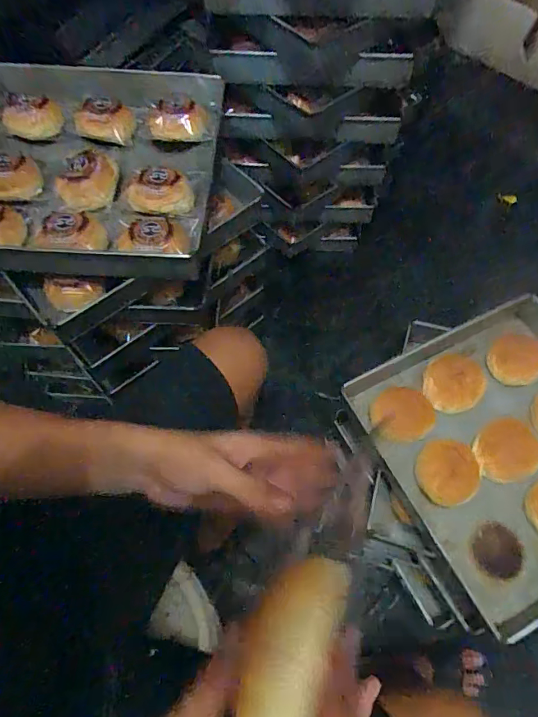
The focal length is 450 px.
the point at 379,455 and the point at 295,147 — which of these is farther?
the point at 295,147

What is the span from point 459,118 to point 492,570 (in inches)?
34.77

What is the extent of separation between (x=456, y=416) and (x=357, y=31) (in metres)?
0.686

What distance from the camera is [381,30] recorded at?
2.665ft

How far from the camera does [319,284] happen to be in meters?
0.955

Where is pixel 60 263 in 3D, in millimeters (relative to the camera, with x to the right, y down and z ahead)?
(-296, -135, 648)

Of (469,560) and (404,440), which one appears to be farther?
(404,440)

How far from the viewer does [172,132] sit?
790 millimetres

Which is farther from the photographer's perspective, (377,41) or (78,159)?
(377,41)

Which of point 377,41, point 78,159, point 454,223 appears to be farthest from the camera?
point 454,223

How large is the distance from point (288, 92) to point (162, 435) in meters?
0.806

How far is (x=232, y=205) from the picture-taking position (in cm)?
76.3

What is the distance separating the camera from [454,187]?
3.523 ft

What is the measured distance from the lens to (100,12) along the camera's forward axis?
98.6 cm

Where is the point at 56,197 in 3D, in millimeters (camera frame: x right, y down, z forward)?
(-339, -256, 731)

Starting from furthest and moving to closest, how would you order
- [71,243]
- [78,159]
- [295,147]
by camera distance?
[295,147] > [78,159] > [71,243]

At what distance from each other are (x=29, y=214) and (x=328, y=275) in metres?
0.552

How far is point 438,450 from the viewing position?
0.711 m

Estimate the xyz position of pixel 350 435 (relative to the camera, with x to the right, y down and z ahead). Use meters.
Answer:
(0.139, 0.132, 0.757)

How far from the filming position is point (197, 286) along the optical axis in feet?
2.231

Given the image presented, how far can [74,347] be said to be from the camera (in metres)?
0.794

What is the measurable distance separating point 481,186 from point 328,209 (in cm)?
36.5

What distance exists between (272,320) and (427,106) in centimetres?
55.1
